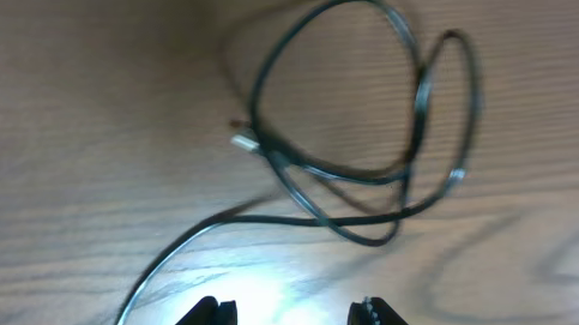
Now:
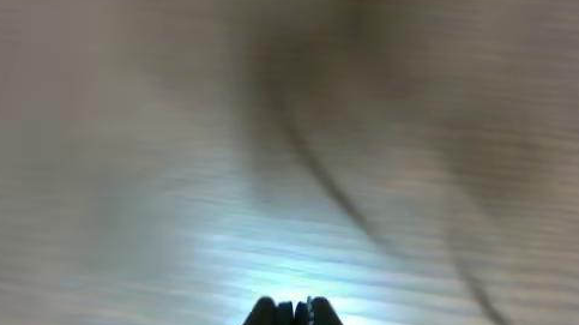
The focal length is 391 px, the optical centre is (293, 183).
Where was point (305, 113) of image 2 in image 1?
[131, 85]
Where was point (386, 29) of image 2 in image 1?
[184, 4]
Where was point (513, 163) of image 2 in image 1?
[313, 96]
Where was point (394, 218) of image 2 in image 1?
[230, 159]
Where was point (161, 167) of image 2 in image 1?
[7, 157]
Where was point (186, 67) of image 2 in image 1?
[10, 63]
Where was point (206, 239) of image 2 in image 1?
[67, 213]
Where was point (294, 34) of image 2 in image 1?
[105, 19]
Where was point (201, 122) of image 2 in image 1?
[37, 109]
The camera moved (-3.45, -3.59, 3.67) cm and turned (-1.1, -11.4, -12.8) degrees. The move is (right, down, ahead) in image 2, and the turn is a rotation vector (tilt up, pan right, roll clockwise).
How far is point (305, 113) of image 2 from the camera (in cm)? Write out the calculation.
Same point in image 1: (131, 85)
Lens distortion: small
Corrected for the turn = (131, 85) rotated by (1.1, 11.4, 12.8) degrees = (240, 59)
Shift in x = 240 − 305 = -65 px
Pixels from centre = 240 − 293 = -53 px
Depth = (focal length × move right − pixels from centre × move ahead) / shift = (391 × (-3.45) − (-53) × 3.67) / (-65) = (-1348.95 − (-194.51)) / (-65) = -1154.44 / (-65) = 17.8 cm
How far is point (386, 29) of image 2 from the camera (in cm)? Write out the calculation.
Same point in image 1: (184, 4)
Lens distortion: small
Corrected for the turn = (184, 4) rotated by (1.1, 11.4, 12.8) degrees = (305, -11)
Shift in x = 305 − 386 = -81 px
Pixels from centre = 305 − 293 = 12 px
Depth = (focal length × move right − pixels from centre × move ahead) / shift = (391 × (-3.45) − 12 × 3.67) / (-81) = (-1348.95 − 44.04) / (-81) = -1392.99 / (-81) = 17.2 cm
